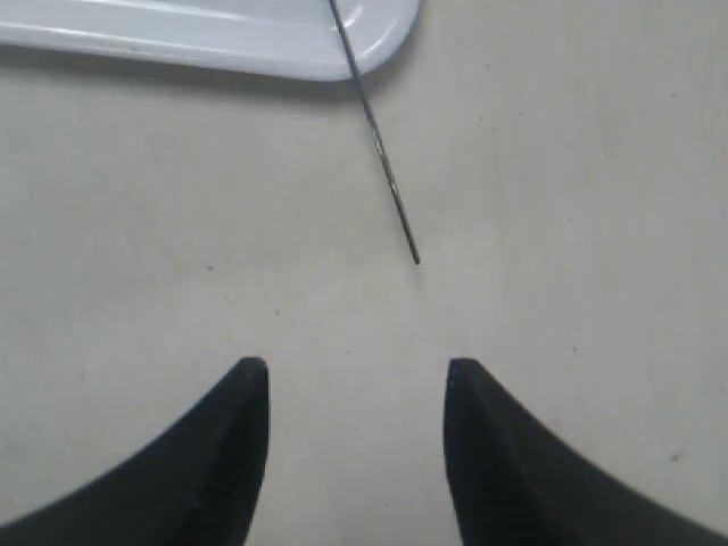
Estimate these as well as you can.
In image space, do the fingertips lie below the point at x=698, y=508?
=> No.
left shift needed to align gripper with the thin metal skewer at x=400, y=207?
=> No.
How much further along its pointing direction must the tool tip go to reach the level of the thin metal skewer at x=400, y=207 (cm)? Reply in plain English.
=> Looking down the gripper's axis, the fingertips are behind the thin metal skewer at x=400, y=207 by 9.9 centimeters.
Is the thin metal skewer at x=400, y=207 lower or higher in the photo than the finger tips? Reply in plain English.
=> In the photo, the thin metal skewer at x=400, y=207 appears higher than the finger tips.
